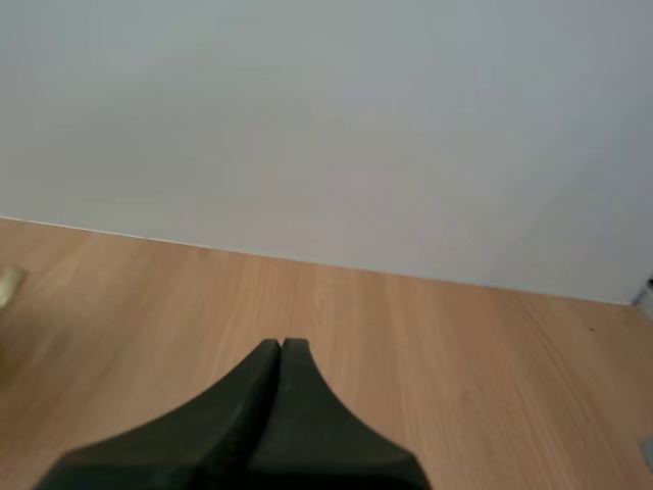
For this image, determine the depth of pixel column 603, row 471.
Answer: ~30.5 centimeters.
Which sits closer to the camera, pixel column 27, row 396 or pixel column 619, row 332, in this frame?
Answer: Pixel column 27, row 396.
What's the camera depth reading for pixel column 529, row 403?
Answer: ~34.8 centimeters.
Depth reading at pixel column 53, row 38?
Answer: ~34.5 centimeters.
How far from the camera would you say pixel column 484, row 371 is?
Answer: ~37.1 centimeters.
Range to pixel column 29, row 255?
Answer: ~40.8 centimeters.
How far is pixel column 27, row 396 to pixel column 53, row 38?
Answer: ~30.0 centimeters.
